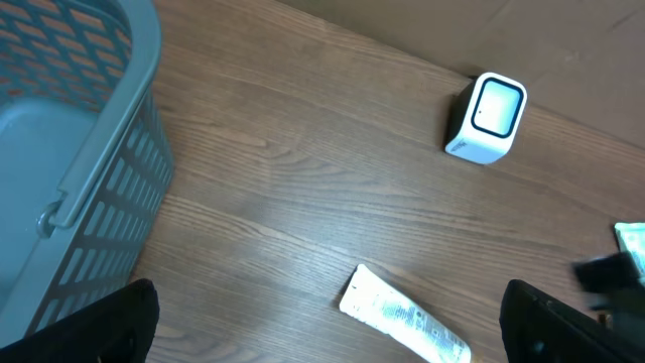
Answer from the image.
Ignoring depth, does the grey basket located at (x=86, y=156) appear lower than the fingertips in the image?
no
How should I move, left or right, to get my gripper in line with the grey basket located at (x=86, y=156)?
left
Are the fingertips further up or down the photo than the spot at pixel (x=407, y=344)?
up
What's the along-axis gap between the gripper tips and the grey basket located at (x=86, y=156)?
4.3 inches
